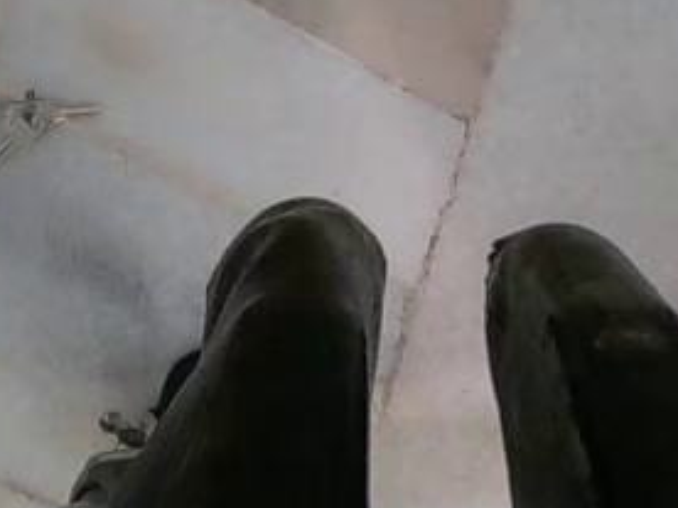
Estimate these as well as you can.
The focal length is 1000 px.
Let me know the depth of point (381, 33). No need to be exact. About 66 cm from the camera.
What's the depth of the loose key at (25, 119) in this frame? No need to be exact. About 65 cm.
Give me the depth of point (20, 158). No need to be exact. About 65 cm.
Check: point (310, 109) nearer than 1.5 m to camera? Yes.
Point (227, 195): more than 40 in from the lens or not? No.
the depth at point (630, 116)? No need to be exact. Looks like 67 cm.
